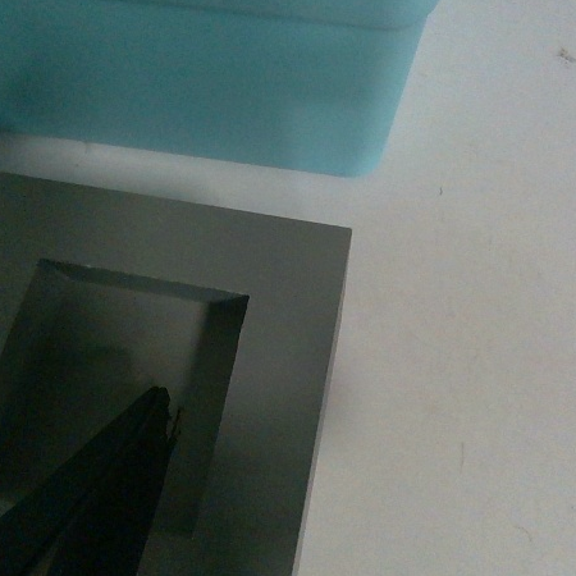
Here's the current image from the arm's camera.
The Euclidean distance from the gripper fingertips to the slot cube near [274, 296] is 2.8 cm.
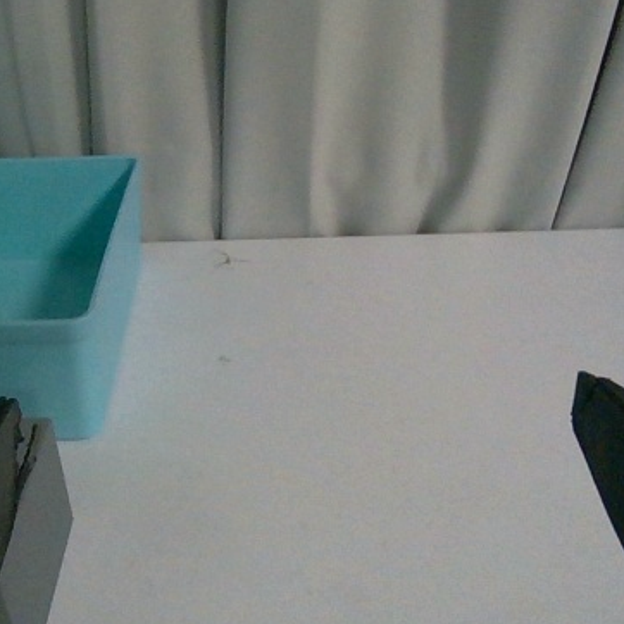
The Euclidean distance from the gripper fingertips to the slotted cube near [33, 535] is 27.2 cm.
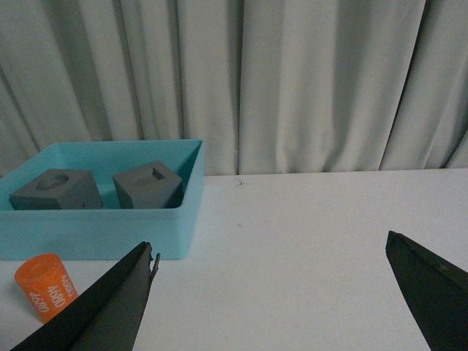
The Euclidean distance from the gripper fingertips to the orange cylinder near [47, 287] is 33.8 cm.
